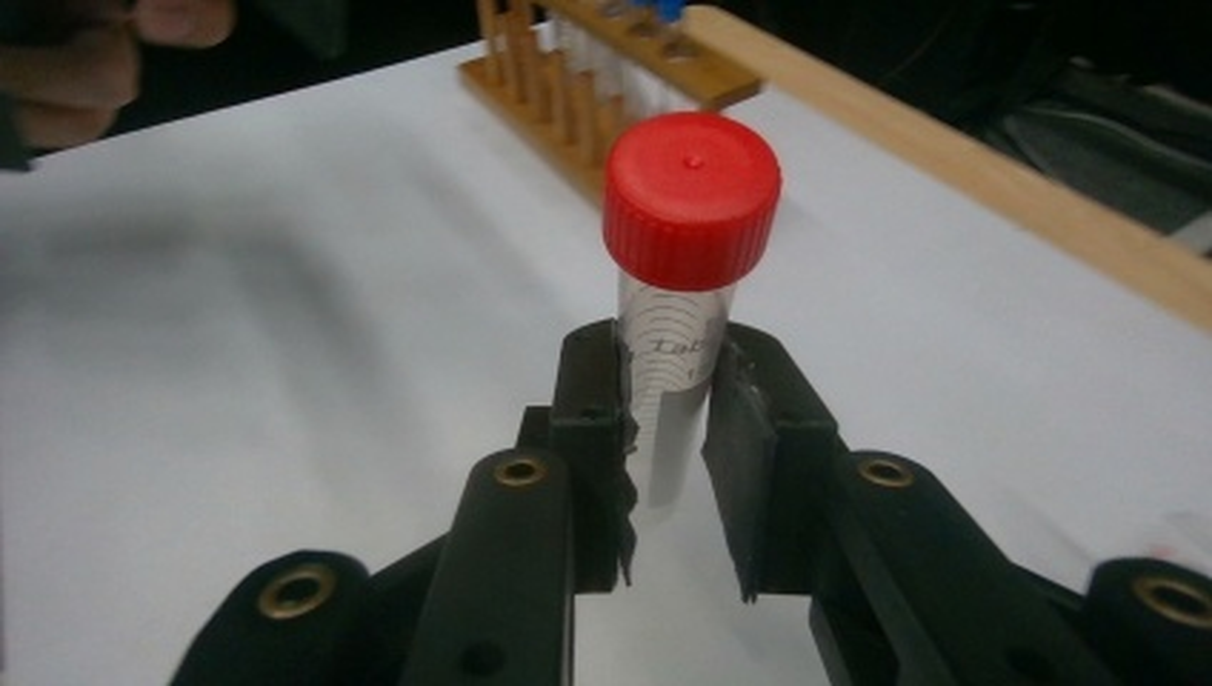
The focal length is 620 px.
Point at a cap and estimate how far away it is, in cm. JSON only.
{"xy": [693, 164], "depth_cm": 6.3}
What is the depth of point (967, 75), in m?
1.39
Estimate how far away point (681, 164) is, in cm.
6.3
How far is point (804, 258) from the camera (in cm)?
34.3
